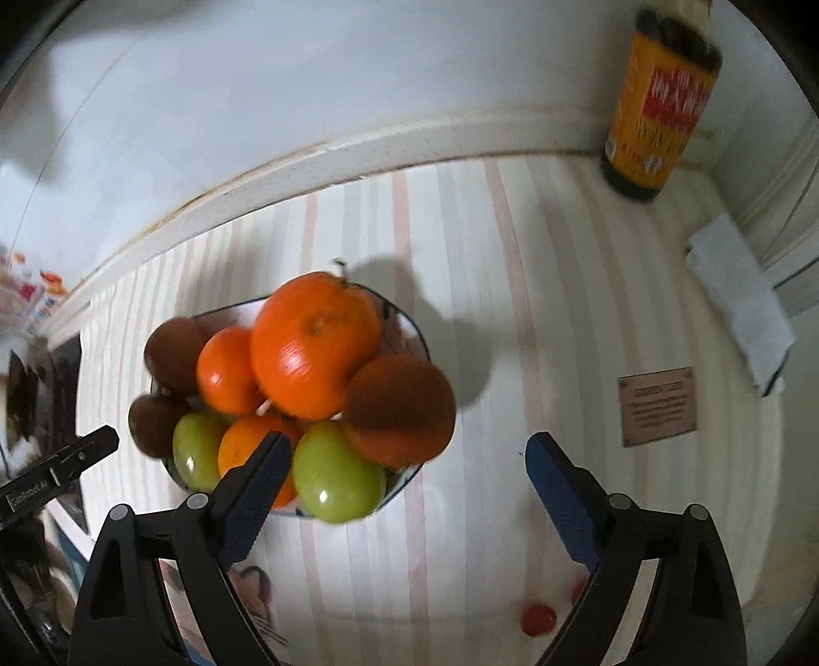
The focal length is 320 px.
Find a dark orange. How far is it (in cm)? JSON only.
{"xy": [400, 407], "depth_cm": 13.3}
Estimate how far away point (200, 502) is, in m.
0.06
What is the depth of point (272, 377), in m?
0.16
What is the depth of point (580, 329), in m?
0.19
